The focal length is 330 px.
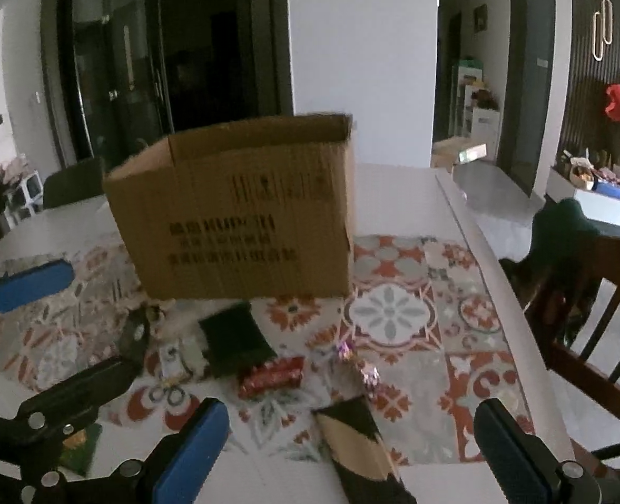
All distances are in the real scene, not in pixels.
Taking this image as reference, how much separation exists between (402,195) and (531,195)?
2.488 metres

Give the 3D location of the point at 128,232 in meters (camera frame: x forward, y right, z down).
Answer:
(0.291, -0.183, -0.026)

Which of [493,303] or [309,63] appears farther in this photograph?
[309,63]

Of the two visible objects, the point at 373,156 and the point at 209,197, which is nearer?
the point at 209,197

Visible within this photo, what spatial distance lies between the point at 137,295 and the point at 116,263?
11.9 cm

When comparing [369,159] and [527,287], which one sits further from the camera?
[369,159]

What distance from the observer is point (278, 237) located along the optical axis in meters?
0.279

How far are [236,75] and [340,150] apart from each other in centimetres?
153.1

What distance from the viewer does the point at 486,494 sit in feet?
0.450

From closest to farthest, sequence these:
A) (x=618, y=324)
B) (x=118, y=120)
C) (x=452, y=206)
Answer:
(x=452, y=206)
(x=618, y=324)
(x=118, y=120)

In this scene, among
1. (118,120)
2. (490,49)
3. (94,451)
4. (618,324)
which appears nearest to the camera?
(94,451)

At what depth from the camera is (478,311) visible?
0.907ft

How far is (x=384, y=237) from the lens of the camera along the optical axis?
405mm

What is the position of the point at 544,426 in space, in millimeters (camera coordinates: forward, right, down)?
(165, 170, 122)

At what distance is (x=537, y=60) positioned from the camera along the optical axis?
197.7cm

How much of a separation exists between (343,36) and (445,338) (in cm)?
131.0

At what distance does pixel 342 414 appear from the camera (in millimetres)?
197

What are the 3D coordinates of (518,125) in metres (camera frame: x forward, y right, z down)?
(2.615, 2.005, -1.382)

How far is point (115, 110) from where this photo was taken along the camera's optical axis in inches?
60.06

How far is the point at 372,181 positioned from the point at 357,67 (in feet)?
2.955

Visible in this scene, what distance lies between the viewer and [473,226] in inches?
16.25

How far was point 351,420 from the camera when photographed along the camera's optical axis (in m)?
0.191

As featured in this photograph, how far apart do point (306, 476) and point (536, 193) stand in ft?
9.097
